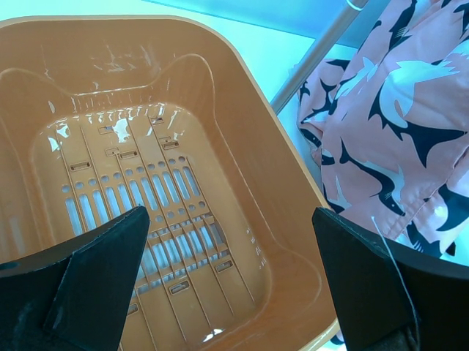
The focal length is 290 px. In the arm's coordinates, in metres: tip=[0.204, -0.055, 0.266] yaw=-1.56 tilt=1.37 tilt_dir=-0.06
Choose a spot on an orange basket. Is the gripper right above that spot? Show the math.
Orange basket: at (220, 40)
Where the gripper would land: (172, 279)
Gap right in the image ≈ 0.011 m
Gap up in the image ≈ 0.263 m
Image right, in the arm's axes = (cos(yaw), sin(yaw)) = (cos(-1.56), sin(-1.56)) = (0.011, -1.000)
Image up, in the arm's axes = (-sin(yaw), cos(yaw)) = (1.000, 0.011)
Move = gap right × image right + gap up × image up = 0.011 × (0.011, -1.000) + 0.263 × (1.000, 0.011) = (0.263, -0.008) m
Target = tip + move = (0.204, -0.055) + (0.263, -0.008) = (0.467, -0.063) m
Distance to move = √(0.263² + (-0.008)²) = 0.263 m
Lined up (within 0.02 m)? 0.263 ≥ 0.02, so no
